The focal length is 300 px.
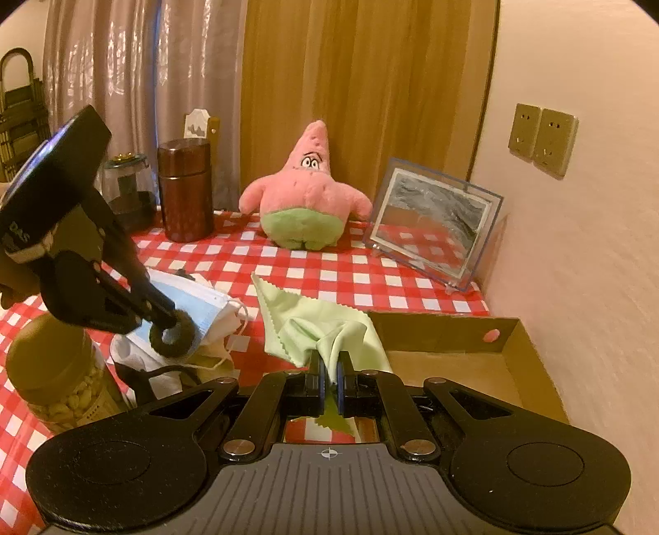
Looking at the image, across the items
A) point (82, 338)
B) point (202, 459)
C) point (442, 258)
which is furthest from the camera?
point (442, 258)

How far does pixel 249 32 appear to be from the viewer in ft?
1.432

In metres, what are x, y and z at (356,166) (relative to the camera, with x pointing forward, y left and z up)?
(0.603, -0.056, 0.244)

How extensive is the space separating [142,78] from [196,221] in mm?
1273

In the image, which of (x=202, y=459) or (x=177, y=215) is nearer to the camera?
(x=202, y=459)

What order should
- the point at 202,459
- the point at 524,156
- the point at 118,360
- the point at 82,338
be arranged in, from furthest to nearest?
the point at 524,156 → the point at 118,360 → the point at 82,338 → the point at 202,459

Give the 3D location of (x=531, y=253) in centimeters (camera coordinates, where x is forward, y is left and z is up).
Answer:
(36.8, -28.6, 4.4)

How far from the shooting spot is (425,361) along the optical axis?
0.360 meters

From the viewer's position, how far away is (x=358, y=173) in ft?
2.002

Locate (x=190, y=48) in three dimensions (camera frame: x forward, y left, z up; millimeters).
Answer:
(1055, 681, 1153)

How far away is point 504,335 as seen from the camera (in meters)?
0.359

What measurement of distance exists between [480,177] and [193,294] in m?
0.563

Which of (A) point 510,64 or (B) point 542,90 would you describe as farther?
(A) point 510,64

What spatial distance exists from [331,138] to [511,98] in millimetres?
362

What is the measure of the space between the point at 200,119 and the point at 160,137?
550 millimetres

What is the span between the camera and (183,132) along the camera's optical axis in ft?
4.334

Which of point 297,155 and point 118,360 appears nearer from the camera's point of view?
point 118,360

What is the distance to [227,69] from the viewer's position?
113.8 centimetres

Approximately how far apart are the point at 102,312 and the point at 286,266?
36.7 cm

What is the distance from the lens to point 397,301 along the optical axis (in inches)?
18.05

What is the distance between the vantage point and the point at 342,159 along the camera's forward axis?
0.594m

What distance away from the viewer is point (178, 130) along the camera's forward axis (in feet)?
4.302

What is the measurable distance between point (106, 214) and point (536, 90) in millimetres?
565
